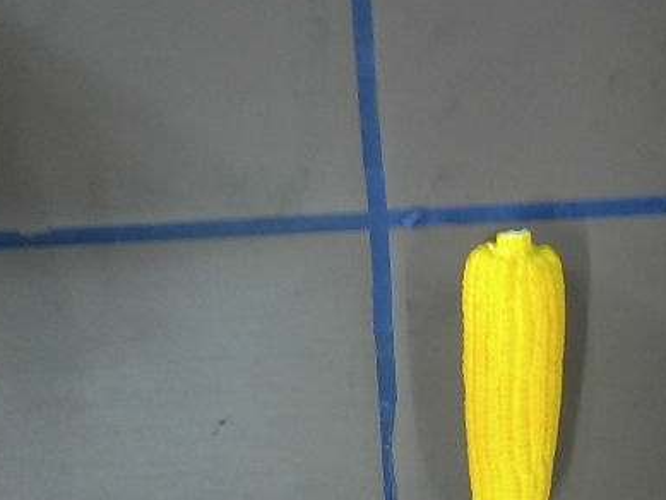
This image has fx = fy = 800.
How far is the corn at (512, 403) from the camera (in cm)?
40.0
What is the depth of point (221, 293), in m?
0.42
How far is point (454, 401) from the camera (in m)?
0.44
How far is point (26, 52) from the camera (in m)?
0.40
